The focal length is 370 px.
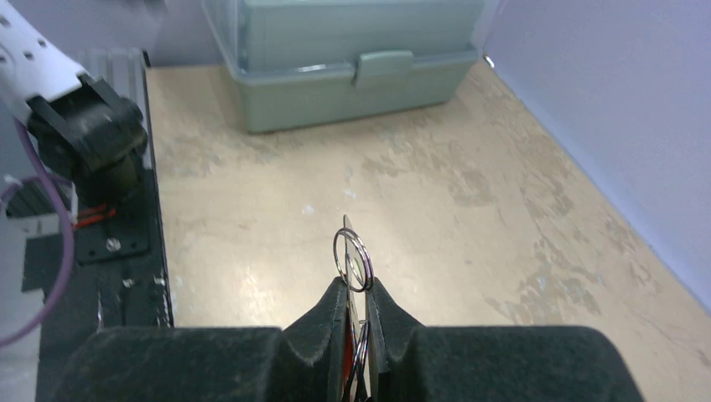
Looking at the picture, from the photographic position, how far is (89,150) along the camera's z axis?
0.34 metres

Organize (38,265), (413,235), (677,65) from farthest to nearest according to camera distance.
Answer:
(677,65)
(413,235)
(38,265)

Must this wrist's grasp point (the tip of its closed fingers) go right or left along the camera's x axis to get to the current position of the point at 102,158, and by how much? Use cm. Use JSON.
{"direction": "left", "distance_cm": 25.0}

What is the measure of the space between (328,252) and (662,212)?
561mm

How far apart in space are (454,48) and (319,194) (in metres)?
0.33

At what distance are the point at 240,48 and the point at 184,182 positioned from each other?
0.19 m

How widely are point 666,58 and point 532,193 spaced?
0.924 ft

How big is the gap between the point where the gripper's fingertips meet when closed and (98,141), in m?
0.33

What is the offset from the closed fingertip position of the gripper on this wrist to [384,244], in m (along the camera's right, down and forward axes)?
(0.032, 0.026, 0.344)

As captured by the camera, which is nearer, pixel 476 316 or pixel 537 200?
pixel 476 316

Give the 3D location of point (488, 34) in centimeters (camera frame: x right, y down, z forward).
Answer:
(30.1, -41.0, 86.5)

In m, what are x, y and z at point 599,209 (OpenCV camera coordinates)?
(0.411, 0.007, 0.627)

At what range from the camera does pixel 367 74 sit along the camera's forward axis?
0.52 metres

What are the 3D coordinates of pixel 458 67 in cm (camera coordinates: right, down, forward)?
(16.4, -23.7, 62.0)

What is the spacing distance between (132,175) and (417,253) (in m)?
0.37

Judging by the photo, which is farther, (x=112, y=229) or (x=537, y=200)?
(x=537, y=200)

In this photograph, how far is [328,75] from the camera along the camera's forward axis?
1.649ft

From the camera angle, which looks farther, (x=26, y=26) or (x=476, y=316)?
(x=476, y=316)

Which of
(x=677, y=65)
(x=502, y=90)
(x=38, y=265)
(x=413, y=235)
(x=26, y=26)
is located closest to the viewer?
(x=26, y=26)

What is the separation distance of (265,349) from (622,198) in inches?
30.66

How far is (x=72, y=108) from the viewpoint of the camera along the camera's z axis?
332 millimetres

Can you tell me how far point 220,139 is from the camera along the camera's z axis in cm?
54.1

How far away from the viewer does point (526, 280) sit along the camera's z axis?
0.51 metres

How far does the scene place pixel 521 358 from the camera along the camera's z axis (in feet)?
0.10

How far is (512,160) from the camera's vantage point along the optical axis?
2.151 feet

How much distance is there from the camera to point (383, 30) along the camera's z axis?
0.50 m

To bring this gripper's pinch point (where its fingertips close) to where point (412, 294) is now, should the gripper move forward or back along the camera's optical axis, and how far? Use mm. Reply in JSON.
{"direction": "forward", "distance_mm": 309}
